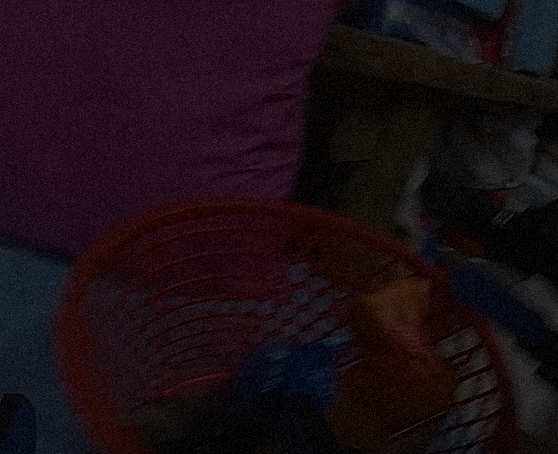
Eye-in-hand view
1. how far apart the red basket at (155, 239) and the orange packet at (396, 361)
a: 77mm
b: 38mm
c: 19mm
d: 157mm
d
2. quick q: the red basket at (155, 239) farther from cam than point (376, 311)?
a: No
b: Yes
b
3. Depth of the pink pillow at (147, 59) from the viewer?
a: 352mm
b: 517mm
a
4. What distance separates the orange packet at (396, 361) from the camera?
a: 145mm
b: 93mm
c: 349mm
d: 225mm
d
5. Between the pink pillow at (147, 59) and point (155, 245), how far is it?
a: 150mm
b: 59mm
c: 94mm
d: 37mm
a
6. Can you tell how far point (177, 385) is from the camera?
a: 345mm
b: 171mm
a
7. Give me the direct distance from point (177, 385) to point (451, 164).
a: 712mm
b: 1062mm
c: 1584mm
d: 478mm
b
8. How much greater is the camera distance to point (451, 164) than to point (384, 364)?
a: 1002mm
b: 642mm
a
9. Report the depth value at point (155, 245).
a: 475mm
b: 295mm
b
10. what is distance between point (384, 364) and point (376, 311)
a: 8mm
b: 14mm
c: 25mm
c
